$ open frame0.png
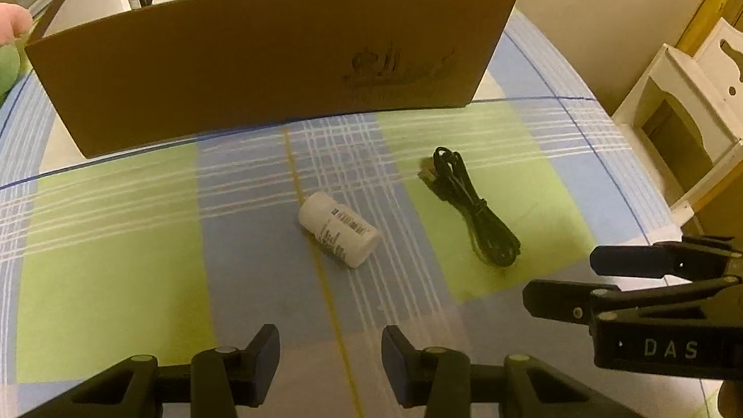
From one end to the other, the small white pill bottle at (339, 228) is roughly 2.0 inches.
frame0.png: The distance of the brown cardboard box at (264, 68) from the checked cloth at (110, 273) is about 6.8 inches.
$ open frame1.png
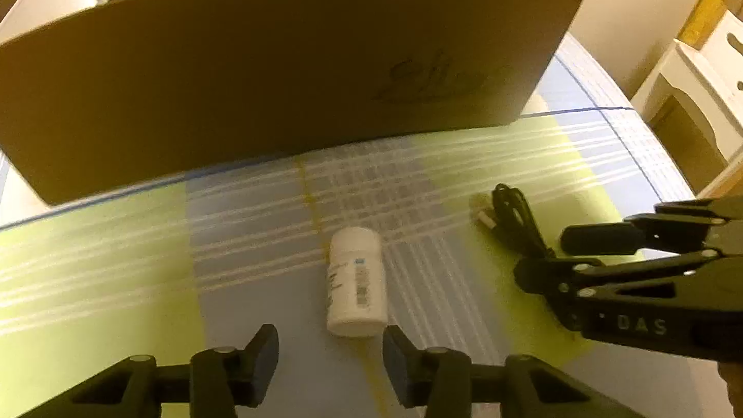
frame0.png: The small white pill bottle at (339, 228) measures 1.1 inches across.
